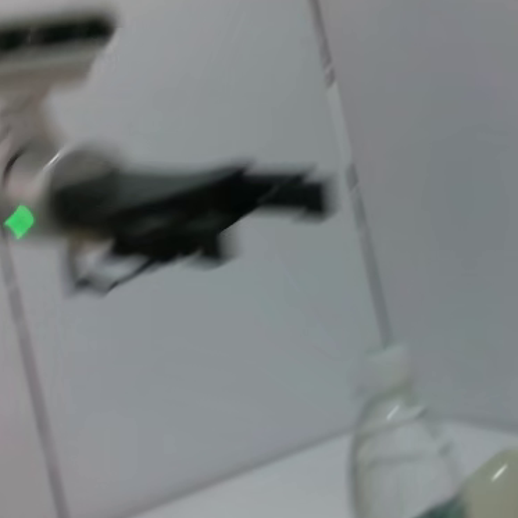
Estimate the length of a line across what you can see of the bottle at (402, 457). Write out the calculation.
Real span: about 5.4 cm
Opposite edges: (351, 467), (452, 449)
Span in pixels = sqrt((452 - 351)^2 + (467 - 449)^2) = 103 px
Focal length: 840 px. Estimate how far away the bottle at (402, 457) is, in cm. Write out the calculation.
Distance from the camera = focal length * real span / span in pixels = 840 * 5.4 / 103 = 44.0 cm
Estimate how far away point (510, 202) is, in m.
0.787
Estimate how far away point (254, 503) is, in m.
0.825
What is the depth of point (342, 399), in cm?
100.4
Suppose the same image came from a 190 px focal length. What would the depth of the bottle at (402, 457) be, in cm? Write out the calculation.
Distance from the camera = focal length * real span / span in pixels = 190 * 5.4 / 103 = 10.0 cm
